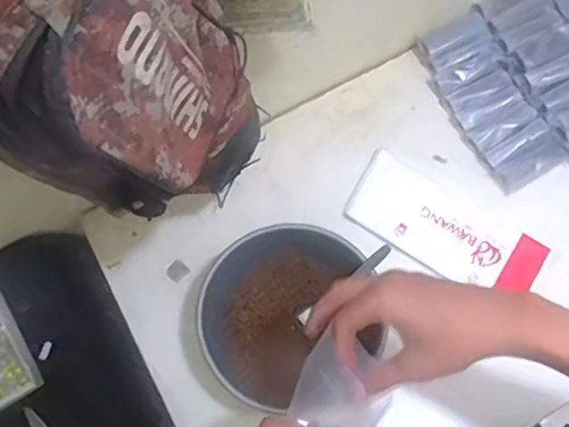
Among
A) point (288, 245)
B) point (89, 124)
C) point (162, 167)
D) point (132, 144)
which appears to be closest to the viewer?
point (89, 124)

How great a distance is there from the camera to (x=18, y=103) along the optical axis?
0.351 meters

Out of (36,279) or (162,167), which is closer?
(162,167)

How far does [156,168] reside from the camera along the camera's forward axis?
17.34 inches

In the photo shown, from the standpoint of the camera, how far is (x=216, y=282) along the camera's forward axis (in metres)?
0.708

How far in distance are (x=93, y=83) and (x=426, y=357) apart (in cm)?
28.7

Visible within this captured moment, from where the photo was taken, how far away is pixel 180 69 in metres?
0.436

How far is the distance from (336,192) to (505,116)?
0.251 meters

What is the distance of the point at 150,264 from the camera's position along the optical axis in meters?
0.775

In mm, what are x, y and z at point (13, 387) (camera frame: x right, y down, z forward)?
(-302, 194, 708)

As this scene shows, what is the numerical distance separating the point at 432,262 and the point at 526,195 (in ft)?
0.521

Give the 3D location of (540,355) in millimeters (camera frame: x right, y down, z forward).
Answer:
(177, 98, 420)

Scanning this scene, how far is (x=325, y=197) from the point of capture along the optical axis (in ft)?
2.621

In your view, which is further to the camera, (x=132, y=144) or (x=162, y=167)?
(x=162, y=167)

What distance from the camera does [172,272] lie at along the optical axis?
0.769 m

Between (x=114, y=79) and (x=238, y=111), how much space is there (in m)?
0.247

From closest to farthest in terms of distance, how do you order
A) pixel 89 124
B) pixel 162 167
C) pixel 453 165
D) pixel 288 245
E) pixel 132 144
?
pixel 89 124 → pixel 132 144 → pixel 162 167 → pixel 288 245 → pixel 453 165

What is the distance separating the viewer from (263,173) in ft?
2.686

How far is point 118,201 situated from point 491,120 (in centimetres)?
53.6

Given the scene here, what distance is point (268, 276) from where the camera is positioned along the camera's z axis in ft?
2.355

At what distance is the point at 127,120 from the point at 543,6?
684 millimetres

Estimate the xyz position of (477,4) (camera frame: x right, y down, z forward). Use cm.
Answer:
(27.0, -29.3, 83.7)
